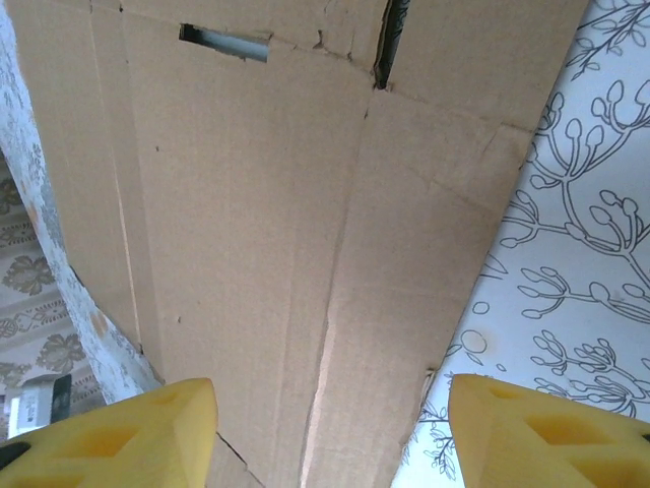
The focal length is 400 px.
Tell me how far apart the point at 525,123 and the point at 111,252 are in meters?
0.36

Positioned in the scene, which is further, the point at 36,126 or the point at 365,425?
the point at 36,126

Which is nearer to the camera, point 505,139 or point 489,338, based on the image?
point 505,139

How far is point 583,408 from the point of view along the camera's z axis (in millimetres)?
71

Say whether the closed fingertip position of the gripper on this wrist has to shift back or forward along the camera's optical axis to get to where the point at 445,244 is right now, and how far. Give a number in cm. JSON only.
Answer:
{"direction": "forward", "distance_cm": 4.0}

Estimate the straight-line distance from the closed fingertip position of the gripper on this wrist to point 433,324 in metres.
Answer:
0.07

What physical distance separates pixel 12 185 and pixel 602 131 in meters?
0.83

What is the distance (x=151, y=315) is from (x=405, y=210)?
0.28m

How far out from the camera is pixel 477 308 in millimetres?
132

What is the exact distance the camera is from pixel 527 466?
5.9cm

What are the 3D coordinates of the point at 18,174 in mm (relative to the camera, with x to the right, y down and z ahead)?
(-446, -100, 565)

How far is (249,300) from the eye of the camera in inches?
8.81

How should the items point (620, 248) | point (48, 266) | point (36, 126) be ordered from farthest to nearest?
point (48, 266) > point (36, 126) > point (620, 248)

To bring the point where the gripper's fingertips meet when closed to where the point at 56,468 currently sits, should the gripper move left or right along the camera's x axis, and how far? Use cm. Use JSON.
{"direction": "left", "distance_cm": 4.1}

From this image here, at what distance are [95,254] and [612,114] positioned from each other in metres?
0.43

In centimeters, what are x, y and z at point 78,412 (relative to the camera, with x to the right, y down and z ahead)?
(-41.8, 28.3, 65.8)

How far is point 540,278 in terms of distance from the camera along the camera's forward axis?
0.379 feet

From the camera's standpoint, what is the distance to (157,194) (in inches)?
10.28

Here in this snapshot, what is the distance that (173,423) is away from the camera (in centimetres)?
7.1

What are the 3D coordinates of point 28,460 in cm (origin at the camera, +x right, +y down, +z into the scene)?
(-4.6, 3.3, 6.0)

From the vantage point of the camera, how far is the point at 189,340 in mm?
299

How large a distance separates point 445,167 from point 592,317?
0.06 m

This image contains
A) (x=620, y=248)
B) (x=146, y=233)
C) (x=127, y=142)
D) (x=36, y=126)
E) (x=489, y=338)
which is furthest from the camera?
(x=36, y=126)

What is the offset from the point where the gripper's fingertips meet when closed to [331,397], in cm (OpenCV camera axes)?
(0.1, 4.1, 10.4)

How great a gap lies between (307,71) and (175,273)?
186mm

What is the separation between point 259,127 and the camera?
0.18 metres

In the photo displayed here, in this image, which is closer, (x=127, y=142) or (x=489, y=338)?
(x=489, y=338)
